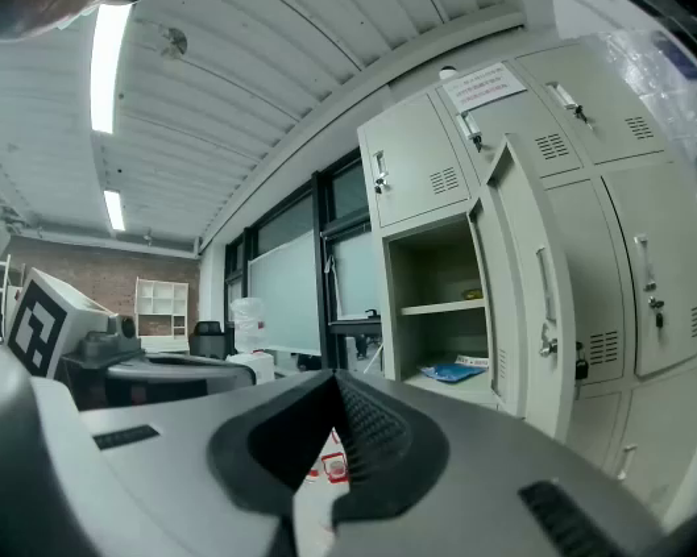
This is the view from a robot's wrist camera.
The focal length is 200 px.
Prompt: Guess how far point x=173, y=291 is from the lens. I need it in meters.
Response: 3.298 m

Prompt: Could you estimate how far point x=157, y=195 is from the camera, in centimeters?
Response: 202.2 cm

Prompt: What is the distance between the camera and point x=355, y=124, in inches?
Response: 56.7 in

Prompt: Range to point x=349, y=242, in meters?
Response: 1.676 m

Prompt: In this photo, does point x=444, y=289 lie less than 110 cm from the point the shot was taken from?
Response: Yes

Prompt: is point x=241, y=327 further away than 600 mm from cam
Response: Yes

